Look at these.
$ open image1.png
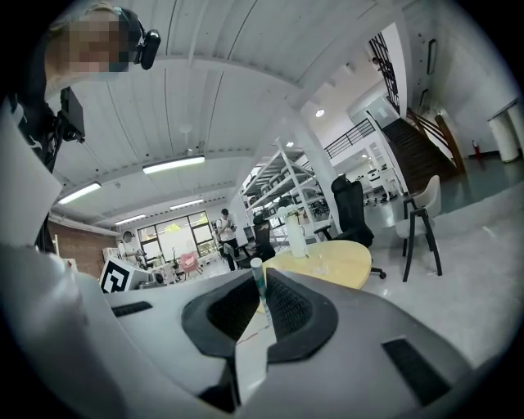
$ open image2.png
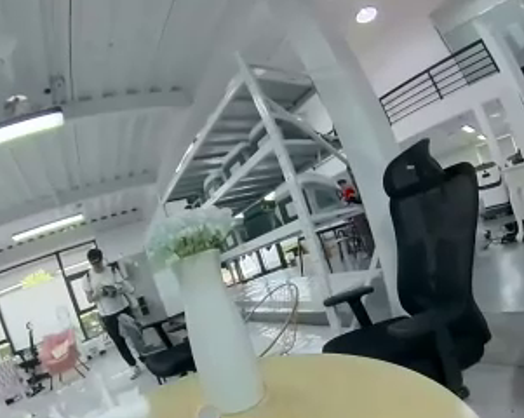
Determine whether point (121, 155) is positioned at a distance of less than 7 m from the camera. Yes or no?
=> yes
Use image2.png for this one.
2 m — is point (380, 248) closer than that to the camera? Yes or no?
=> yes
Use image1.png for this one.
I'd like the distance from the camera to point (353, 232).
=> Roughly 0.89 m.
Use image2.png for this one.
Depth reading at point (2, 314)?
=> Around 3.09 m.
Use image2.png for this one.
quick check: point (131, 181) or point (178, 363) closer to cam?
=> I'd say point (178, 363).
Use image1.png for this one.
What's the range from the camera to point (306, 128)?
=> The camera is 1.79 m from point (306, 128).
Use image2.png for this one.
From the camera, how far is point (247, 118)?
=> Around 1.93 m.
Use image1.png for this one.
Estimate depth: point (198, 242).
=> About 4.67 m from the camera.
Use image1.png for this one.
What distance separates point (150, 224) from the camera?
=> The depth is 4.11 m.
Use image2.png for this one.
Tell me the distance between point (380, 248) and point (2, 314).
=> ~5.77 m
